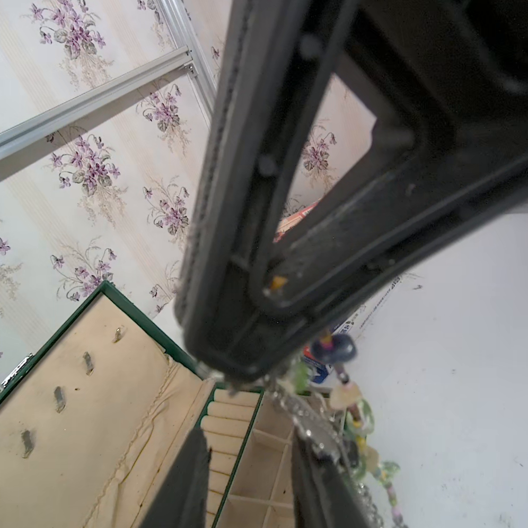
### How far forward, along the gripper's axis, is the box located at (44, 486) from the tips of the jaws, in centimetres? Tell me briefly.
Approx. 12.3 centimetres.

### Looking at the image, is the box located at (44, 486) situated on the gripper's left or right? Answer in a sentence.
It's left for the box located at (44, 486).

### Am I supposed to move up or down in my camera frame to point at the box located at (44, 486)? Tell me briefly.
Down, in the image.

